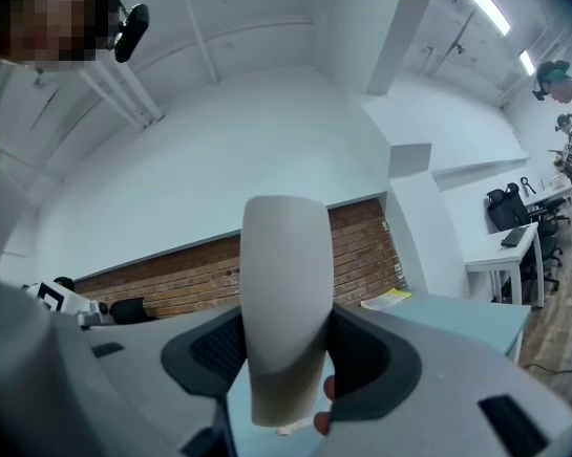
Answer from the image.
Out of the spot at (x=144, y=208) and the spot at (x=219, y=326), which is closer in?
The spot at (x=219, y=326).
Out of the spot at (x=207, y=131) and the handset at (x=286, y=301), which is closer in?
The handset at (x=286, y=301).
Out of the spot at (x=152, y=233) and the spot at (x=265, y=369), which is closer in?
The spot at (x=265, y=369).
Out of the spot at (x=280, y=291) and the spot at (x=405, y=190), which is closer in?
The spot at (x=280, y=291).
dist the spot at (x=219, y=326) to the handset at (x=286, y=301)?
3.8 centimeters.
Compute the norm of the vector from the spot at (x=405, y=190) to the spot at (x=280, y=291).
114.8 centimeters.
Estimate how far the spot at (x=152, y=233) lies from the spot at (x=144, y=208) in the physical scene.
23.8 centimeters.
